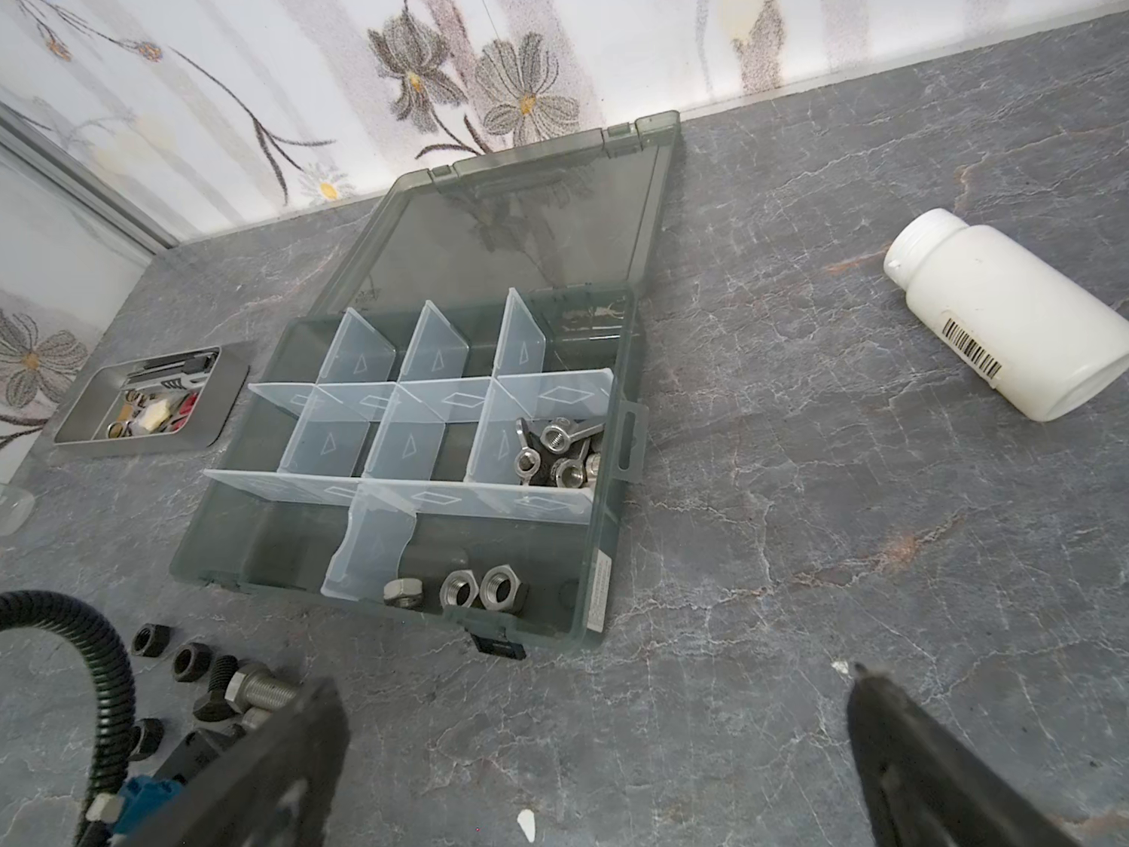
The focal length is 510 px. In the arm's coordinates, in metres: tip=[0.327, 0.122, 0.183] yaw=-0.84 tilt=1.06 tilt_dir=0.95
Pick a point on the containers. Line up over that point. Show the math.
Containers: pixel (447, 421)
Spot straight below the gripper: (724, 742)
Error right in the picture ≈ -0.170 m
Error up in the picture ≈ 0.186 m
Picture right, in the arm's axes = (cos(yaw), sin(yaw)) = (cos(-0.84), sin(-0.84)) = (0.667, -0.745)
Picture up, in the arm's axes = (-sin(yaw), cos(yaw)) = (0.745, 0.667)
Move = error right × picture right + error up × picture up = -0.170 × (0.667, -0.745) + 0.186 × (0.745, 0.667) = (0.025, 0.251) m
New position = tip + move = (0.327, 0.122) + (0.025, 0.251) = (0.352, 0.373) m
Distance to move = √(0.025² + 0.251²) = 0.252 m
Lined up before the move (within 0.02 m)? 0.252 ≥ 0.02, so no
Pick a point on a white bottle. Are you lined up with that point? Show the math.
White bottle: pixel (1012, 325)
Spot straight below the gripper: (724, 742)
Error right in the picture ≈ 0.151 m
Error up in the picture ≈ 0.148 m
Picture right, in the arm's axes = (cos(yaw), sin(yaw)) = (cos(-0.84), sin(-0.84)) = (0.667, -0.745)
Picture up, in the arm's axes = (-sin(yaw), cos(yaw)) = (0.745, 0.667)
Move = error right × picture right + error up × picture up = 0.151 × (0.667, -0.745) + 0.148 × (0.745, 0.667) = (0.211, -0.014) m
New position = tip + move = (0.327, 0.122) + (0.211, -0.014) = (0.538, 0.108) m
Distance to move = √(0.211² + (-0.014)²) = 0.211 m
Lined up (within 0.02 m)? 0.211 ≥ 0.02, so no
